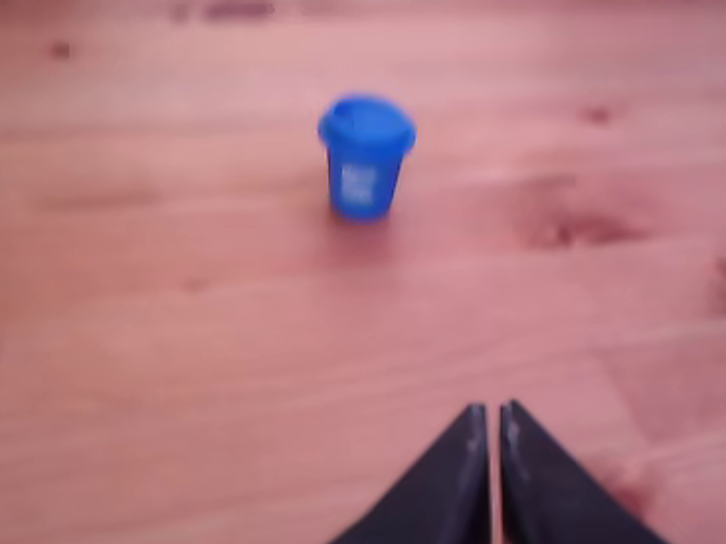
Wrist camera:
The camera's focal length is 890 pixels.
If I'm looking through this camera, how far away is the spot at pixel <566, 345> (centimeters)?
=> I'd estimate 31.9 centimeters.
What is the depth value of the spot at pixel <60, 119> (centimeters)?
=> The depth is 39.2 centimeters.
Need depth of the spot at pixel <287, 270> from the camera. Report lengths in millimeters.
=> The spot at pixel <287, 270> sits about 337 millimeters away.
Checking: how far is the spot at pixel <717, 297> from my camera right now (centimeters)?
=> The depth is 34.2 centimeters.
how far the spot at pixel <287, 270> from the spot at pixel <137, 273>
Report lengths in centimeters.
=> The distance is about 5.3 centimeters.
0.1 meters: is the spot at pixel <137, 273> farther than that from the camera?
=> Yes
